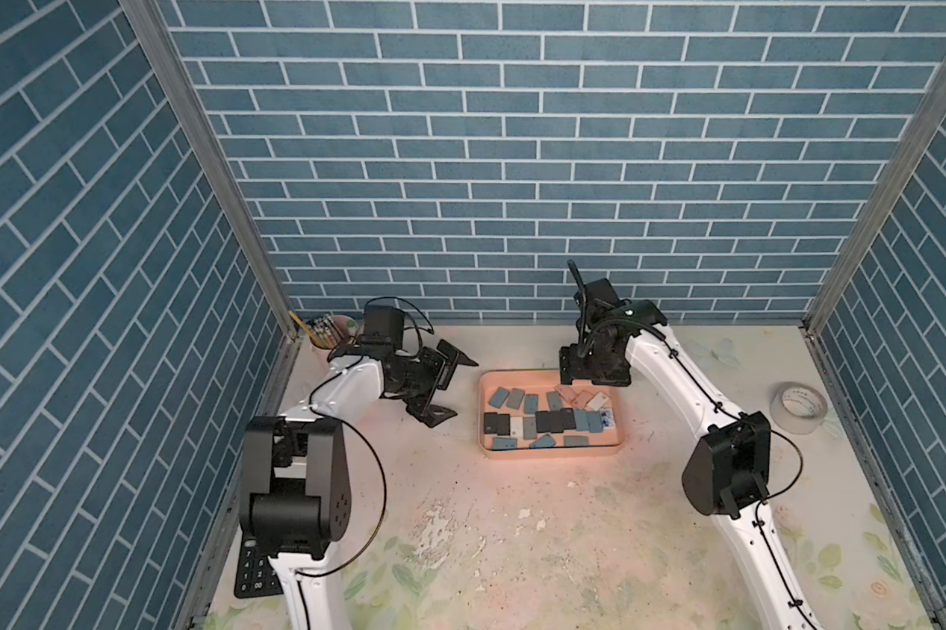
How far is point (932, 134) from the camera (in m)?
0.912
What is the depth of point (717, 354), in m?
1.186
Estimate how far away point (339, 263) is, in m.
1.144
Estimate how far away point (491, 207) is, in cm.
104.0
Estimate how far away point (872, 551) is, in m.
0.913
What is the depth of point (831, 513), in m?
0.953
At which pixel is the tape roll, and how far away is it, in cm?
(797, 407), 110.0 cm
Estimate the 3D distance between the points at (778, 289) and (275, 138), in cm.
103.9
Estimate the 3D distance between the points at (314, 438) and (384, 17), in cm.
63.9
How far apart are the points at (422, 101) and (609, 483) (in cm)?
72.0
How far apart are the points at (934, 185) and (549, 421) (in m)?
0.766
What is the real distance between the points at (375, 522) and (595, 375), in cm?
45.2
